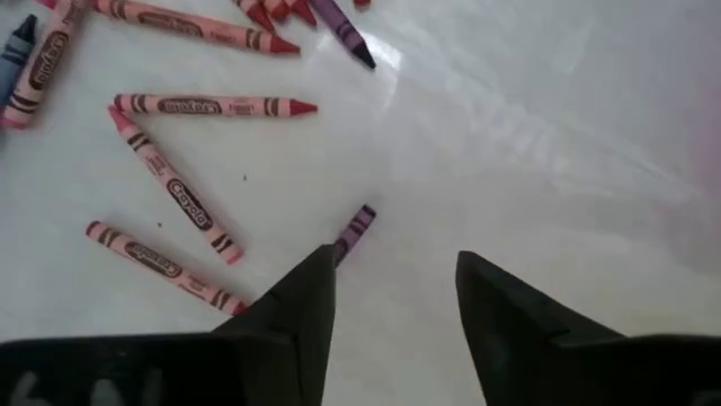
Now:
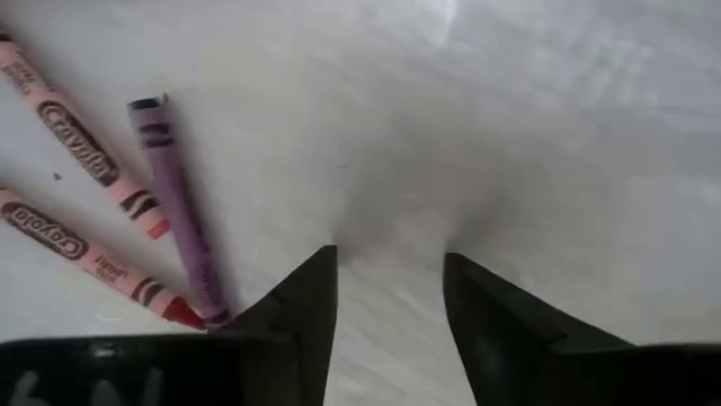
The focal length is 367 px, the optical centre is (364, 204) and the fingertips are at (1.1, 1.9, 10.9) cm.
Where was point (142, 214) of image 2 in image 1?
[225, 249]
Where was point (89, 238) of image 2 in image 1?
[183, 266]
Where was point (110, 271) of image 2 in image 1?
[198, 284]
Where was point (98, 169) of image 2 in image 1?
[201, 220]
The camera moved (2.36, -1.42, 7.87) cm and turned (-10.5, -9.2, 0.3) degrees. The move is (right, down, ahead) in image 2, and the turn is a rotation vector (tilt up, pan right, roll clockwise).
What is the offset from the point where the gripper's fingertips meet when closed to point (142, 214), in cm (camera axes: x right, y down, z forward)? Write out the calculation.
In image 1: (225, 249)
Lens distortion: small
Without the rotation = (225, 249) rotated by (10.5, 9.2, -0.3) degrees = (290, 181)
Disparity in x = 290 - 142 = 148 px
Pixels from centre = 290 - 364 = -74 px
Depth = (focal length × move right - pixels from centre × move ahead) / disparity = (367 × 2.36 - (-74) × 7.87) / 148 = (866.12 - (-582.38)) / 148 = 1448.5 / 148 = 9.8 cm
Right of the camera = (x - centre x) × depth / focal length = (142 - 364) × 9.8 / 367 = -5.9 cm
Down from the camera = (y - centre y) × depth / focal length = (214 - 204) × 9.8 / 367 = 0.3 cm
From the fingertips = (right, down, depth) - fingertips = (-5.9, 0.3, 9.8) - (1.1, 1.9, 10.9) = (-7.0, -1.6, -1.1) cm
Between the fingers? no
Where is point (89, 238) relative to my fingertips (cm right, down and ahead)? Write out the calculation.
In image 1: (183, 266)
Lens distortion: small
Without the rotation = (183, 266) rotated by (10.5, 9.2, -0.3) degrees = (254, 197)
Disparity in x = 254 - 89 = 165 px
Pixels from centre = 254 - 364 = -110 px
Depth = (focal length × move right - pixels from centre × move ahead) / disparity = (367 × 2.36 - (-110) × 7.87) / 165 = (866.12 - (-865.7)) / 165 = 1731.82 / 165 = 10.5 cm
Right of the camera = (x - centre x) × depth / focal length = (89 - 364) × 10.5 / 367 = -7.9 cm
Down from the camera = (y - centre y) × depth / focal length = (238 - 204) × 10.5 / 367 = 1.0 cm
From the fingertips = (right, down, depth) - fingertips = (-7.9, 1.0, 10.5) - (1.1, 1.9, 10.9) = (-9.0, -0.9, -0.4) cm
Between the fingers? no
